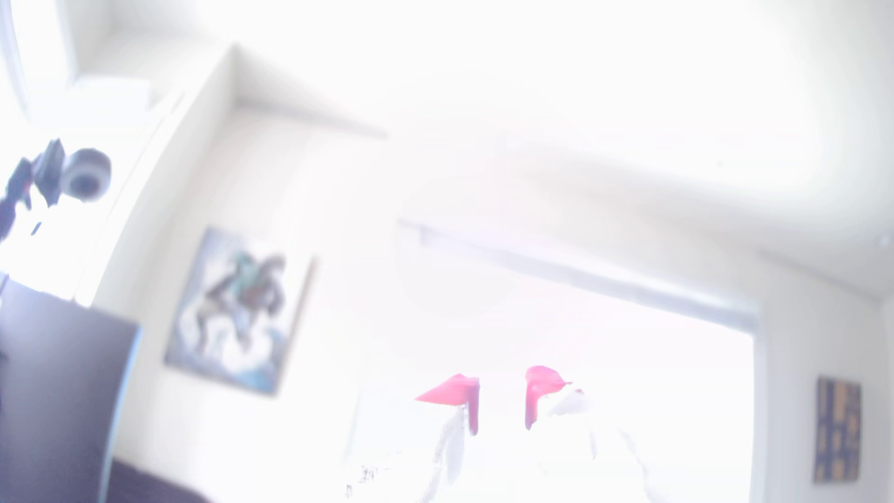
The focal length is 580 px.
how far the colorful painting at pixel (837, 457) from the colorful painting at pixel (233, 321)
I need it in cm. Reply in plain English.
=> Estimated: 173.1 centimetres.
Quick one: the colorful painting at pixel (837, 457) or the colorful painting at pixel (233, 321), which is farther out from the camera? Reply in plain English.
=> The colorful painting at pixel (837, 457) is the more distant one.
